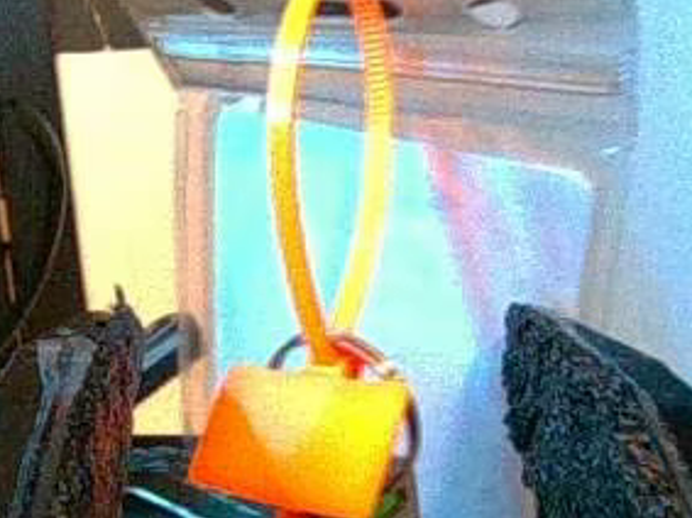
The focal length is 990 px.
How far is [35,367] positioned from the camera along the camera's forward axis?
0.093m

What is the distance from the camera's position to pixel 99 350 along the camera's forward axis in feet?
0.310

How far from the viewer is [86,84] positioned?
65.8 centimetres

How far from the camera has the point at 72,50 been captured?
65.6cm

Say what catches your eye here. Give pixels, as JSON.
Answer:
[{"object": "orange tag", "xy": [294, 445]}]

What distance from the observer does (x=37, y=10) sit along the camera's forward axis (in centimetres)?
65.8
